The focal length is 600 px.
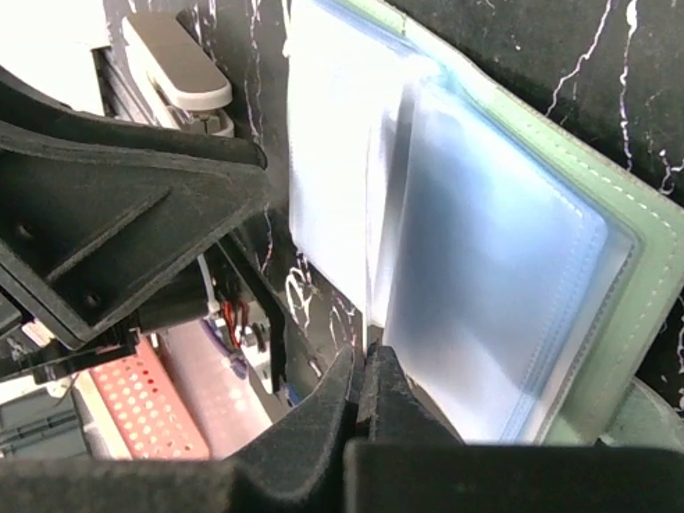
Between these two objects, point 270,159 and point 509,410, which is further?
point 270,159

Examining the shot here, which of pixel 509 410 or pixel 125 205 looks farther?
pixel 125 205

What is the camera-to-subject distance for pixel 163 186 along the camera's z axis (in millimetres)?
210

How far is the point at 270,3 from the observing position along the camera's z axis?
0.24 m

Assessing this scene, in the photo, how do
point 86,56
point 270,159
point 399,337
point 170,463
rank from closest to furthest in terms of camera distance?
point 170,463, point 399,337, point 270,159, point 86,56

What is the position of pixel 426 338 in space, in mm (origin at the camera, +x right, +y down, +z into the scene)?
(24, 24, 170)

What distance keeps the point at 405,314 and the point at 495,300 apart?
42 millimetres

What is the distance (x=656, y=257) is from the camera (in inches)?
4.02

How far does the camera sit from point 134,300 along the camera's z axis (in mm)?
214

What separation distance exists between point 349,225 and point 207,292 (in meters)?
0.23

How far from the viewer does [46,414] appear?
2.59m

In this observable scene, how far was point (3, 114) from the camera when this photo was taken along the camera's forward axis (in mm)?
239

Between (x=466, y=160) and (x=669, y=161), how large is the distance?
0.04 m

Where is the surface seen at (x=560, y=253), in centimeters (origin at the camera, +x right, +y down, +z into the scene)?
(4.4, -0.1, 11.7)

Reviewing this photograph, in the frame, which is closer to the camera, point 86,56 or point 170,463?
point 170,463

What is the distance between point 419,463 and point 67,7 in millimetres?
648

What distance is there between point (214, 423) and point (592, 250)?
0.58 metres

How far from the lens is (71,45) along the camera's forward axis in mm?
601

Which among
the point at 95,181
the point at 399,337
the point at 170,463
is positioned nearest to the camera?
the point at 170,463

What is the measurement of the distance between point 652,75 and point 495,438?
0.311ft

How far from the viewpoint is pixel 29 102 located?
24.0cm

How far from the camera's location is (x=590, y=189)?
11.2 centimetres

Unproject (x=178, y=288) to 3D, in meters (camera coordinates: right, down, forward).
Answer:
(-0.102, 0.021, 0.393)
